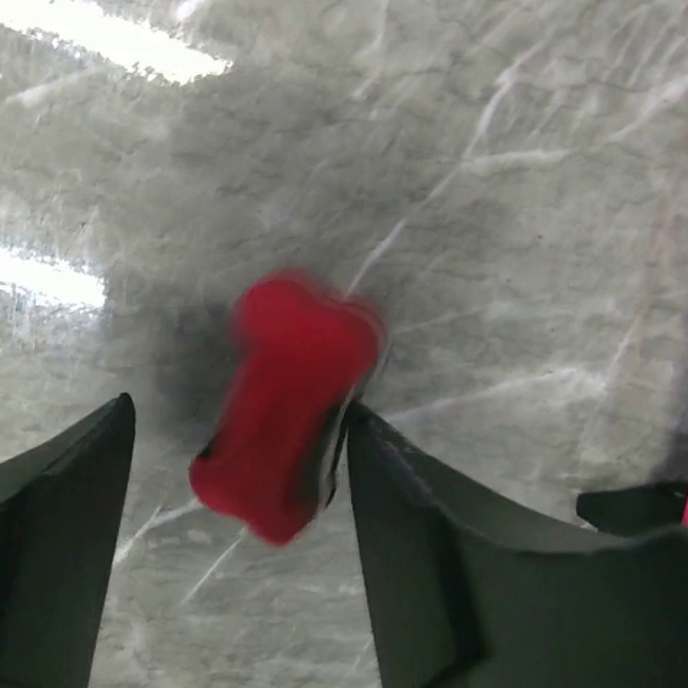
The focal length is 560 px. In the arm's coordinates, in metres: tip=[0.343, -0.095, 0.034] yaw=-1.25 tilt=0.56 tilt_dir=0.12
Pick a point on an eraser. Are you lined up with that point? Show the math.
Eraser: at (291, 402)
Spot straight below the gripper: (240, 414)
Offset right in the picture ≈ 0.012 m
Offset up in the picture ≈ 0.005 m
Picture right, in the arm's axes = (cos(yaw), sin(yaw)) = (cos(-1.25), sin(-1.25)) = (0.315, -0.949)
Picture up, in the arm's axes = (-sin(yaw), cos(yaw)) = (0.949, 0.315)
Move = offset right × picture right + offset up × picture up = 0.012 × (0.315, -0.949) + 0.005 × (0.949, 0.315) = (0.009, -0.010) m
New position = tip + move = (0.343, -0.095) + (0.009, -0.010) = (0.352, -0.105) m
Length of the move = √(0.009² + (-0.010)²) = 0.013 m
Lined up (within 0.02 m)? 0.013 < 0.02, so yes
